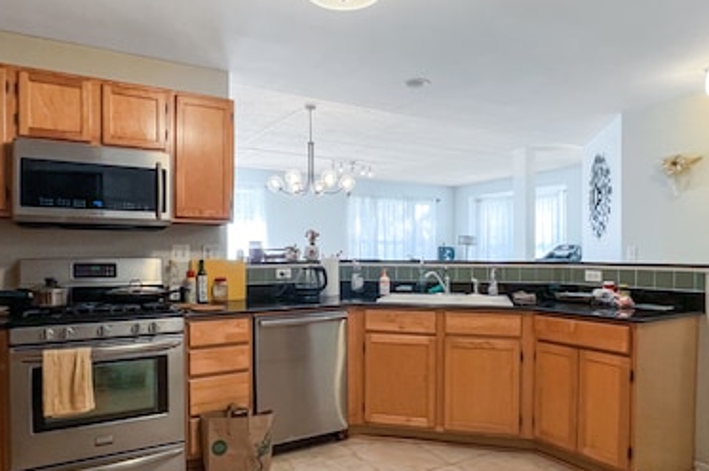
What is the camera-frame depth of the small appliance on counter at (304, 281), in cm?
359.0
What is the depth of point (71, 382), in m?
2.36
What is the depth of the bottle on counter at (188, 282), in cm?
326.8
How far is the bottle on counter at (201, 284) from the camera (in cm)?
323.6
